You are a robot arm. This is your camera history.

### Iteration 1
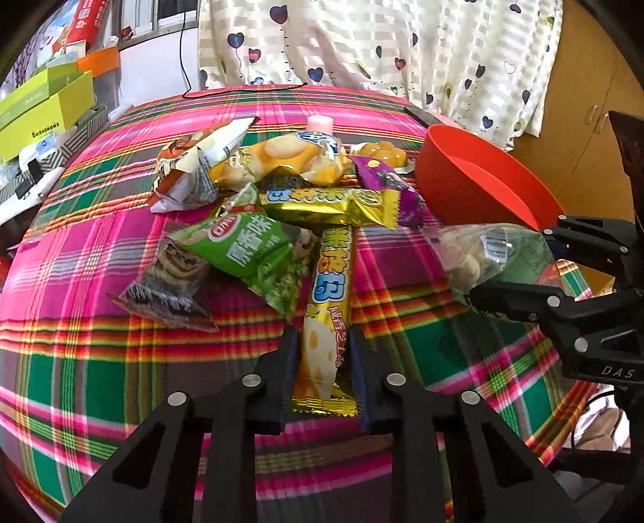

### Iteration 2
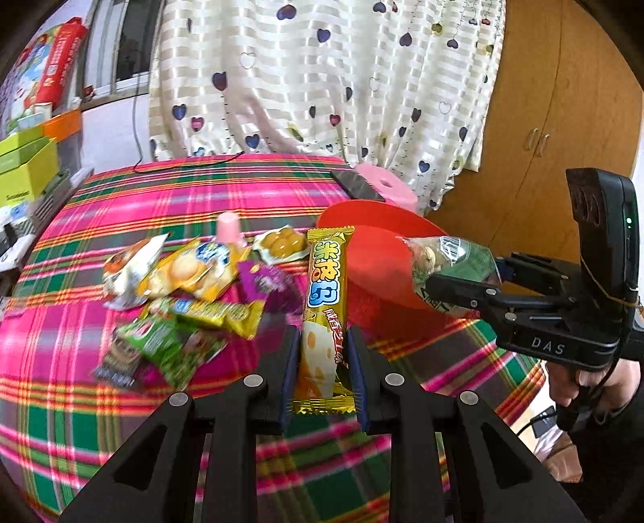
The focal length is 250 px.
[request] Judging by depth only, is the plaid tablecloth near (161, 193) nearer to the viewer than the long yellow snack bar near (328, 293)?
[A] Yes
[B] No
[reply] [B] No
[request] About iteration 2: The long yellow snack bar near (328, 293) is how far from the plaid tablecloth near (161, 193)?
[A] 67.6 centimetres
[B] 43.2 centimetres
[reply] [B] 43.2 centimetres
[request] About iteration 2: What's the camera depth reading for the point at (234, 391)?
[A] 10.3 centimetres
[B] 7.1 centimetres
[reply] [B] 7.1 centimetres
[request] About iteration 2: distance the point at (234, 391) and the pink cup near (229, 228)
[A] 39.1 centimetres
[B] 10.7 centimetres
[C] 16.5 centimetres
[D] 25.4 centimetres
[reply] [D] 25.4 centimetres
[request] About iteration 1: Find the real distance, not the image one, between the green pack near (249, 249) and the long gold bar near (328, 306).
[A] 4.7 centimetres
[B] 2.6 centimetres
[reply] [A] 4.7 centimetres
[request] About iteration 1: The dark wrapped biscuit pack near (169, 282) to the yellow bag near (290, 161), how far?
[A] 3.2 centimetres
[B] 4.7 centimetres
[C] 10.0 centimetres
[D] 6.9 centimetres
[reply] [C] 10.0 centimetres
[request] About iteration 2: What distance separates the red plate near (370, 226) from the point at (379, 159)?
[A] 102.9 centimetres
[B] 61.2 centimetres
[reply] [B] 61.2 centimetres
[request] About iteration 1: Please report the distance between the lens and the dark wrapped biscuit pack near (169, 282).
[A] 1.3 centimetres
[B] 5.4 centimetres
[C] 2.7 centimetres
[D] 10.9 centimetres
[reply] [D] 10.9 centimetres
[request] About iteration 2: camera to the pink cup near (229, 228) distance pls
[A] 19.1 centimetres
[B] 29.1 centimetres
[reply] [B] 29.1 centimetres
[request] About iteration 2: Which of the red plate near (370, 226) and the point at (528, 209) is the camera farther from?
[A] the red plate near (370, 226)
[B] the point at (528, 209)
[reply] [B] the point at (528, 209)
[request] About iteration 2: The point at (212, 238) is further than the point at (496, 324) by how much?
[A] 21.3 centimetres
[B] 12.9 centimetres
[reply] [A] 21.3 centimetres
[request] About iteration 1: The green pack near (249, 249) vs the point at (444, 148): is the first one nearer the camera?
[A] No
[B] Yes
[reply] [B] Yes
